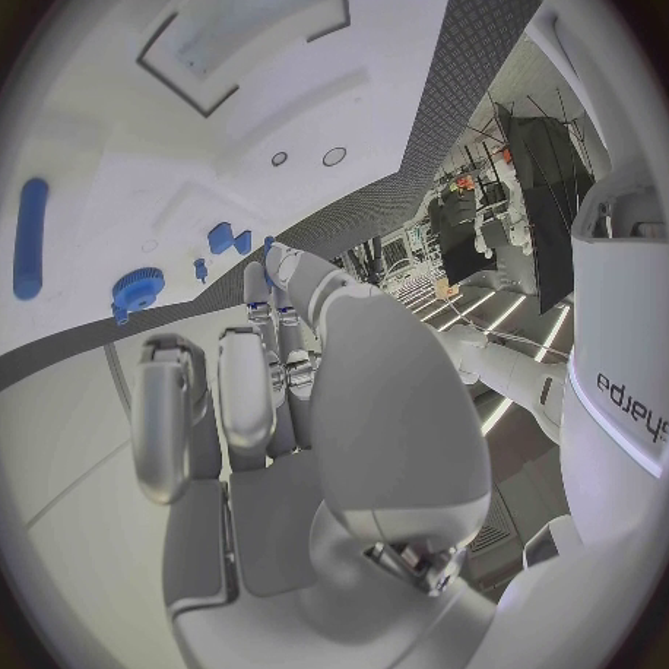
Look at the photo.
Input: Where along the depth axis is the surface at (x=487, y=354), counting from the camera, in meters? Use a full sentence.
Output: The surface at (x=487, y=354) appears at a camera distance of 0.370 m.
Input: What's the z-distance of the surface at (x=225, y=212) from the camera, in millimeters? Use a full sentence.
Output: In camera coordinates, the surface at (x=225, y=212) has a depth of 142 mm.
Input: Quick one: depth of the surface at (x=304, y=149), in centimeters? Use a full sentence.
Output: Looking through the camera, the surface at (x=304, y=149) is about 12.0 cm away.
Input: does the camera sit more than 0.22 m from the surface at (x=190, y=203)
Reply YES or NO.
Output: NO
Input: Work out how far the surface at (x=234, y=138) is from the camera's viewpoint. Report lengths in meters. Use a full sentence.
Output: Measured from the camera, the surface at (x=234, y=138) is 0.082 m away.
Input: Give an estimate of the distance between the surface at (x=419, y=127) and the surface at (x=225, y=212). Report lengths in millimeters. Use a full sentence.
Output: In the real scene, the surface at (x=419, y=127) and the surface at (x=225, y=212) are separated by 196 mm, point to point.
